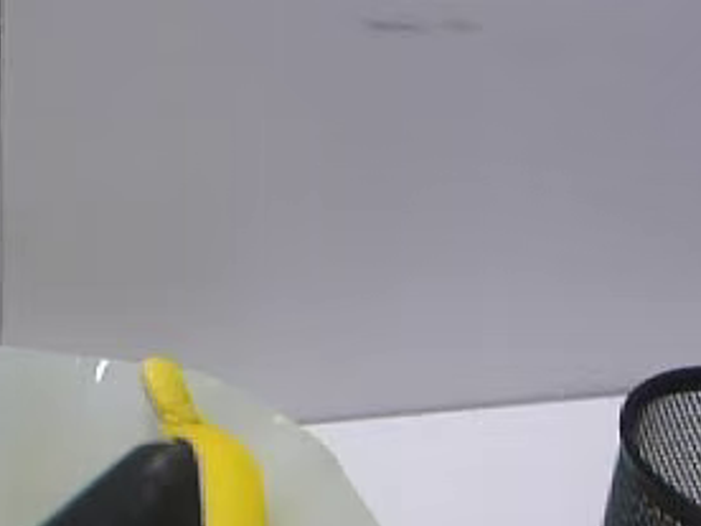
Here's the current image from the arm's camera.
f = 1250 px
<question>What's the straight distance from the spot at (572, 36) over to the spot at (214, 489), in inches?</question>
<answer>Roughly 8.3 inches in a straight line.</answer>
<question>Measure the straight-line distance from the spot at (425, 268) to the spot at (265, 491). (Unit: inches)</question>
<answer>About 5.2 inches.</answer>
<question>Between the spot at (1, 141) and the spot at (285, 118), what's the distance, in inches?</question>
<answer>Estimated: 3.7 inches.</answer>
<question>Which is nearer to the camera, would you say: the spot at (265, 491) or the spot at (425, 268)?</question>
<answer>The spot at (265, 491) is closer.</answer>
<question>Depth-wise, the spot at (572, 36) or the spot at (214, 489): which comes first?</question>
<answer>It looks like the spot at (214, 489) is nearer.</answer>
